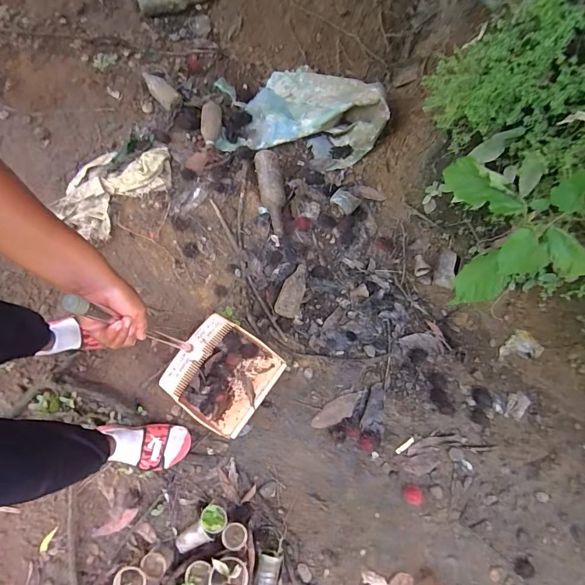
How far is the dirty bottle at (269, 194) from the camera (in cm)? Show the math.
Endpoints: (264, 149), (280, 238)
Real span ≈ 29.8 cm
Span in the image = √((280 - 264)² + (238 - 149)²) = 90 px
Focal length ≈ 390 px
Distance from the camera = focal length × real span / span in the image = 390 × 29.8 / 90 = 129.1 cm
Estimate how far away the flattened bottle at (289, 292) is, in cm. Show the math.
Endpoints: (300, 263), (285, 317)
Real span ≈ 17.3 cm
Span in the image = √((300 - 285)² + (317 - 263)²) = 56 px
Distance from the camera = focal length × real span / span in the image = 390 × 17.3 / 56 = 120.5 cm
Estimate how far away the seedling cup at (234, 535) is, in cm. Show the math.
Endpoints: (234, 522), (234, 551)
Real span ≈ 7.8 cm
Span in the image = 551 - 522 = 29 px
Distance from the camera = focal length × real span / span in the image = 390 × 7.8 / 29 = 104.9 cm
